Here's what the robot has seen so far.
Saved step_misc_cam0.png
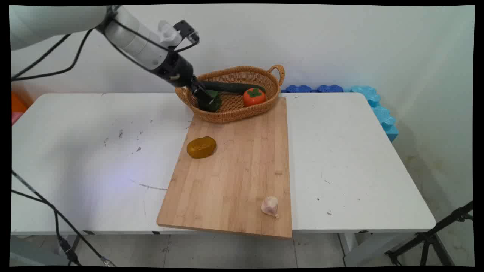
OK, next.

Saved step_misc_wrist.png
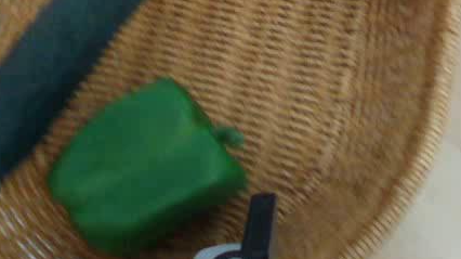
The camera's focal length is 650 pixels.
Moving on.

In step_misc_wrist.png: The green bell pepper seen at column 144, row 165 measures 76 mm across.
